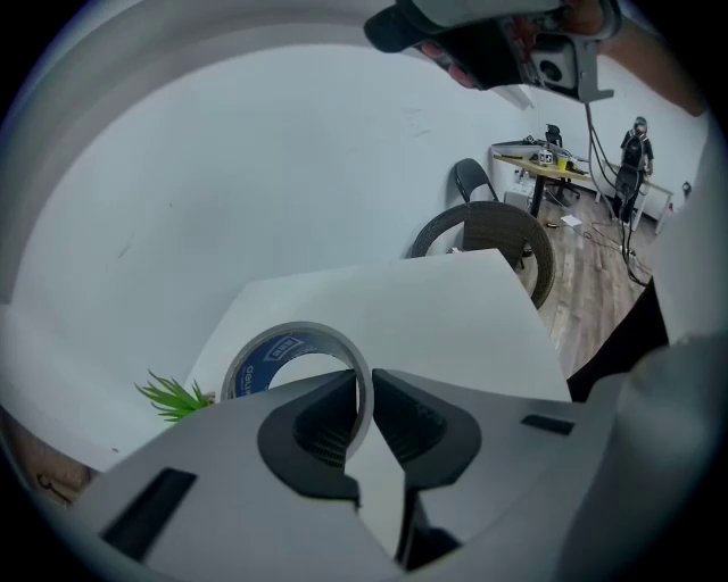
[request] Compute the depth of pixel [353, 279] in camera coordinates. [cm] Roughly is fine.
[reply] Roughly 31 cm.
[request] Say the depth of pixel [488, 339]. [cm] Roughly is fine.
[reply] Looks like 16 cm.
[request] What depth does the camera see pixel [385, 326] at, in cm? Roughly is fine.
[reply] I'd say 22 cm.
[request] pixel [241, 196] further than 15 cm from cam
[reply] Yep.
